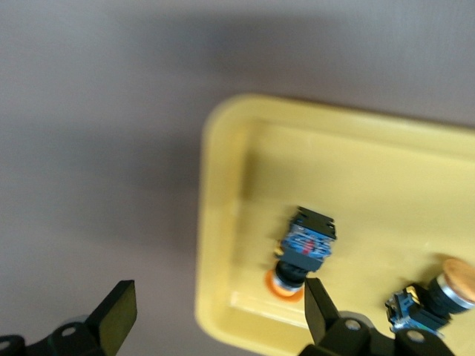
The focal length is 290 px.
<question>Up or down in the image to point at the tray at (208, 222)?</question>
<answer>up</answer>
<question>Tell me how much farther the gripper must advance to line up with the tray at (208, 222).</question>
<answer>about 3.3 inches</answer>
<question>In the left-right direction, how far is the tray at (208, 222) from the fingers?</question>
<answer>left: 0.6 inches</answer>
